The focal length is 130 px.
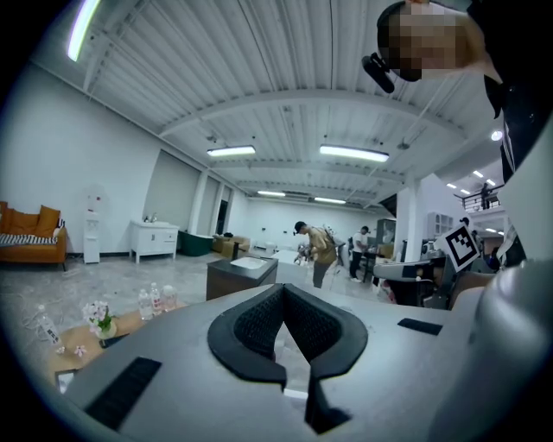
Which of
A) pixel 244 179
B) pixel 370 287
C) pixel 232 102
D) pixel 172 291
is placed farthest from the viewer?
pixel 244 179

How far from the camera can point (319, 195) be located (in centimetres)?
484.0

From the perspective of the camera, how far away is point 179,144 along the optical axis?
2.55 m

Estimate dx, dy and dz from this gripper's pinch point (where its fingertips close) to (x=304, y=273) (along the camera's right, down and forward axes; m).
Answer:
(0.421, 0.894, 2.097)

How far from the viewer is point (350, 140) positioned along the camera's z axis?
2030mm

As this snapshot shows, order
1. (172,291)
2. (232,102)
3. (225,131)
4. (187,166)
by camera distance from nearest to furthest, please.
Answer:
(172,291) → (232,102) → (225,131) → (187,166)

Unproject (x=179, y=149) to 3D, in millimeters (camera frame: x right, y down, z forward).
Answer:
(-2594, -1808, 2633)

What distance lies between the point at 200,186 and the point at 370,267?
19.624ft

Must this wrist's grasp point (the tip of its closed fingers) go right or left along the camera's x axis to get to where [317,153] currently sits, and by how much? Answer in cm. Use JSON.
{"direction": "right", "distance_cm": 81.9}

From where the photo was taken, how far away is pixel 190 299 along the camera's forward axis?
143.9 cm

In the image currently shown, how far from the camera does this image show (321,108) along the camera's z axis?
151.3 centimetres

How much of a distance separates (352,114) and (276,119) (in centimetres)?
119.2

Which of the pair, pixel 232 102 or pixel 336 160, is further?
pixel 336 160

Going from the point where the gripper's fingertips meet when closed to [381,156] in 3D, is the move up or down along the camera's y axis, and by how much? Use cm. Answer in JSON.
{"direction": "up", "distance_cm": 110.9}

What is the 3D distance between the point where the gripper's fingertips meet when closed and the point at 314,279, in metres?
2.25

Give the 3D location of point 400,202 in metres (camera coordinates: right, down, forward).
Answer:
(3.402, -0.498, 2.929)

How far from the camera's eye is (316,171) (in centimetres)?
308.3

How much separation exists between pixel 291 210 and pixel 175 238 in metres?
4.07

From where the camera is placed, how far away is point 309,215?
203.65 inches

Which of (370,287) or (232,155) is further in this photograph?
(232,155)

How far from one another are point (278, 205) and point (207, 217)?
2805 mm

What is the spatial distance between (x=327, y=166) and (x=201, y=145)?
322.3 centimetres

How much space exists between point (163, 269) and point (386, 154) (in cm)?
450.5

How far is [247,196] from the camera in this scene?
5.56 m

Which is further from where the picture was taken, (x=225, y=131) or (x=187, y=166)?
(x=187, y=166)

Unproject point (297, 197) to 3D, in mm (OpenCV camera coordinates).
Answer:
(687, -903, 5118)

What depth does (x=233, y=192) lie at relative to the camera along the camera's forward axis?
204.92 inches
